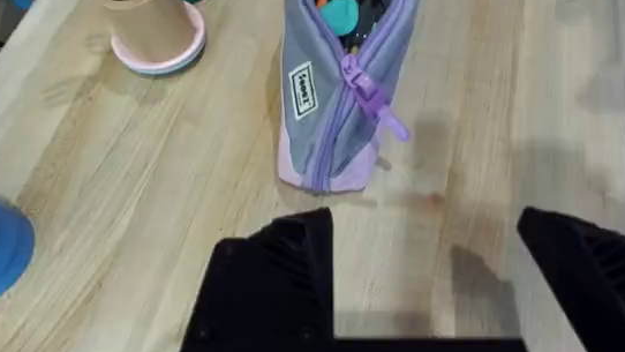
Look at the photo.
Taking depth into account, point [173, 65] and point [300, 174] are 15 centimetres apart.
Point [173, 65] and point [300, 174] differ in depth, and the closer of them is point [300, 174].
Point [230, 105] lies at roughly 36 centimetres from the camera.
The vector from point [202, 199] to point [187, 149] has a length of 5 centimetres.
Point [423, 80] sits 37 centimetres from the camera.
Point [230, 105] lies at a distance from point [423, 80] of about 17 centimetres.
Point [187, 149] sits 34 centimetres from the camera.
The scene depth at point [379, 249] is 31 centimetres.
